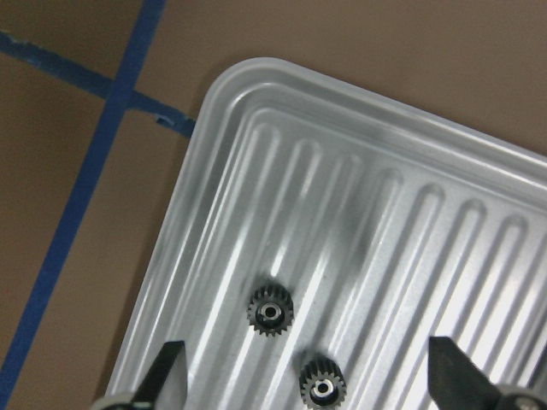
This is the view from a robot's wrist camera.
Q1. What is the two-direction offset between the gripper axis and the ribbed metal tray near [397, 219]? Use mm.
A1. right 44, then up 49

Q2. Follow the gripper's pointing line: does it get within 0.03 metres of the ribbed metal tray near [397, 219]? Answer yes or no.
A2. No

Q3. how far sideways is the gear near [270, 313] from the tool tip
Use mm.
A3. left 14

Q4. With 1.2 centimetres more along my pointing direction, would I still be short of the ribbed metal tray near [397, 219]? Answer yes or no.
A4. Yes

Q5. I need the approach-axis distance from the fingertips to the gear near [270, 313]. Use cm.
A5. 2.3

